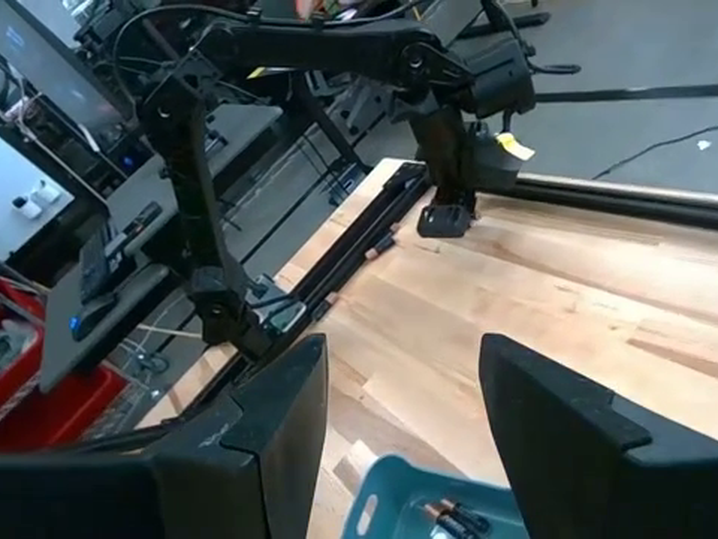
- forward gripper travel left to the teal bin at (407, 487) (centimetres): 24.5
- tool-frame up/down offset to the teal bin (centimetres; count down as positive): 28.2
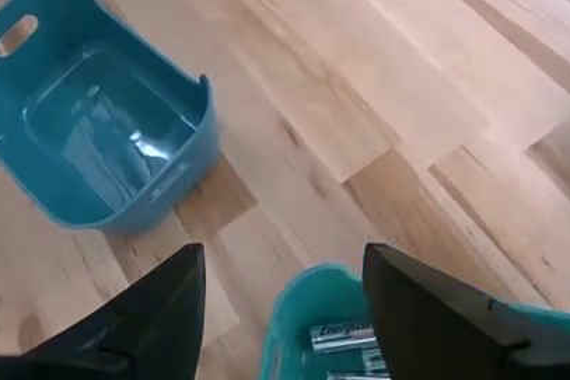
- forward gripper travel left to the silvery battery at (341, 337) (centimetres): 8.7
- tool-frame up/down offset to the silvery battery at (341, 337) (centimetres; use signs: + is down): 9.3
